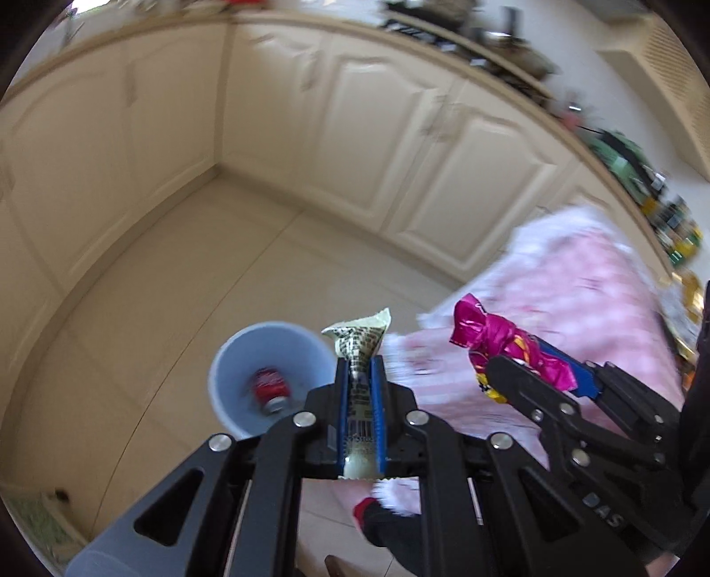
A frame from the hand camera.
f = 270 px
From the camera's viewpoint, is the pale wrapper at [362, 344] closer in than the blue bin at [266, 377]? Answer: Yes
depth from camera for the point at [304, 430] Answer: 7.4 cm
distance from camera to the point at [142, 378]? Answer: 56.8 cm
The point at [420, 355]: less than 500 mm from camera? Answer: Yes
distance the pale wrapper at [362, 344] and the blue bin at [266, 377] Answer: 61.2 cm
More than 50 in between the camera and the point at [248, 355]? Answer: No
